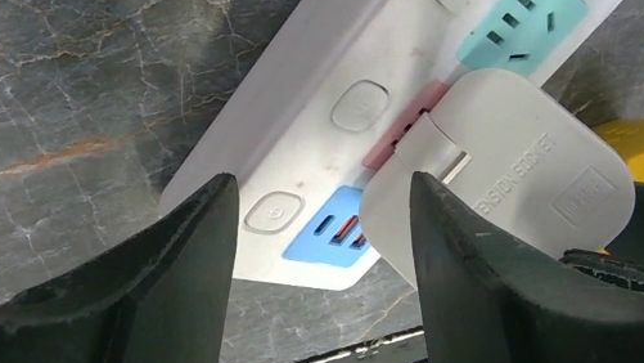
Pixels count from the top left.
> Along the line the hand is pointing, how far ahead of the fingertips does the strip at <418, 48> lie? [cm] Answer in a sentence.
The fingertips would draw even with the strip at <418, 48> after a forward move of 2.5 centimetres.
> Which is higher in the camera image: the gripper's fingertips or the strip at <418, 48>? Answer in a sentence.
In the camera image, the strip at <418, 48> appears higher than the gripper's fingertips.
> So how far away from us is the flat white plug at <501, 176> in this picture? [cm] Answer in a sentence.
The camera is separated from the flat white plug at <501, 176> by 14.7 centimetres.
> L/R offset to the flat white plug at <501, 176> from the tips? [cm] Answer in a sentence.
To line the gripper up with the flat white plug at <501, 176>, it needs to move 4.8 centimetres right.
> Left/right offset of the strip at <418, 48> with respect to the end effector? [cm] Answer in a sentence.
The sideways correction needed to align the end effector with the strip at <418, 48> is 2.5 centimetres right.
